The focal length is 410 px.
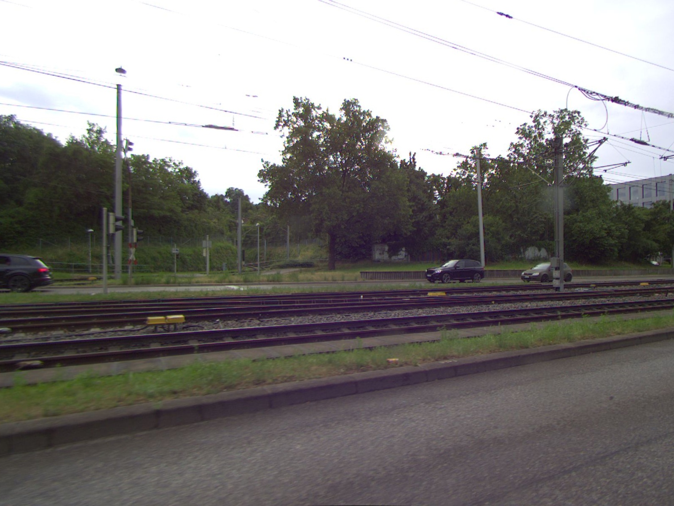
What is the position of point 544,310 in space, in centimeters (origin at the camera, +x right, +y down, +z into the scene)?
(649, 171, 1259)

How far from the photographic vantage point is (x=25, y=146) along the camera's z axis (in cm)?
4541

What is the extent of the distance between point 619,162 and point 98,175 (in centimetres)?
4834

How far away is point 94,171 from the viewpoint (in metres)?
46.2

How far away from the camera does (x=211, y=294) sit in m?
16.3

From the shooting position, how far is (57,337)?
834 cm

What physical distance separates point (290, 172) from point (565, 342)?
123 ft

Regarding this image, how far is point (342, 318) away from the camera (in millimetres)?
9773

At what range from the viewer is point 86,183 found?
4550cm

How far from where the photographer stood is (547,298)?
15572mm

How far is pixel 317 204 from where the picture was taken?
115 feet

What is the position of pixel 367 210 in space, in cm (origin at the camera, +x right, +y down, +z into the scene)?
(282, -372, 3777)

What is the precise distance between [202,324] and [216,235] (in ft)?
237

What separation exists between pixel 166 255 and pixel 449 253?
35.7 m

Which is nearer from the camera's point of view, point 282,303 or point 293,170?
point 282,303

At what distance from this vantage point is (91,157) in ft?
156

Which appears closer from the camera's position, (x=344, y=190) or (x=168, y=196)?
(x=344, y=190)

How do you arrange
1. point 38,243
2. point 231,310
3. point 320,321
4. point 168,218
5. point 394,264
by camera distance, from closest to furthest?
point 320,321
point 231,310
point 394,264
point 38,243
point 168,218

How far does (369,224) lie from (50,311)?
32.0 metres

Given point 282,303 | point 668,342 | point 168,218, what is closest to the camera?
point 668,342

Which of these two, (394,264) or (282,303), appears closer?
(282,303)

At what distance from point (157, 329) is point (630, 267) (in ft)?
163

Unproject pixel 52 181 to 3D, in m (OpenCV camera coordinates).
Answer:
(-28.46, -6.89, 43.48)
